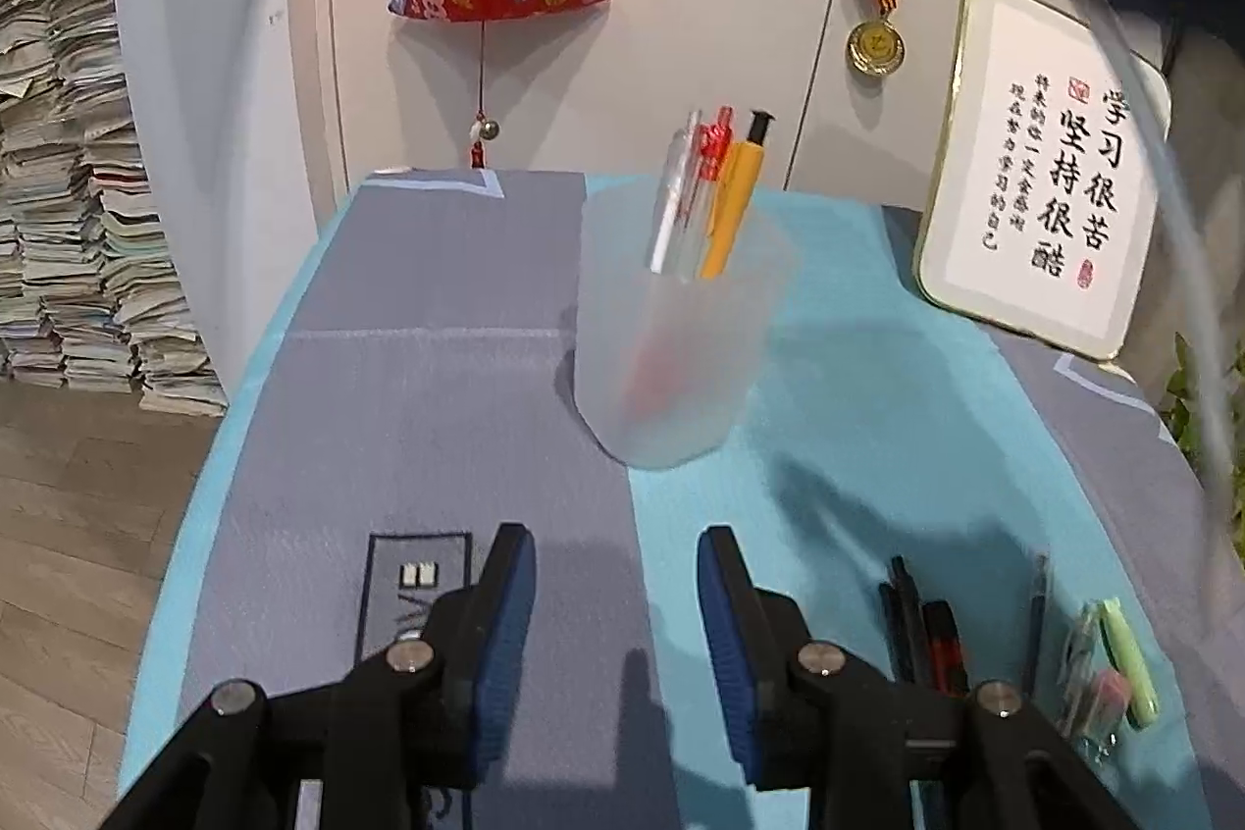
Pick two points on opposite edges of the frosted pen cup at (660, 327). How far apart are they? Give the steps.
Physical span: about 7.2 cm
Endpoints: (577, 307), (763, 353)
Span in pixels = sqrt((763 - 577)^2 + (353 - 307)^2) = 192 px
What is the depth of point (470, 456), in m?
0.239
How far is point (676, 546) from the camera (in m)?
0.221
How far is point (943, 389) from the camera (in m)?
0.306
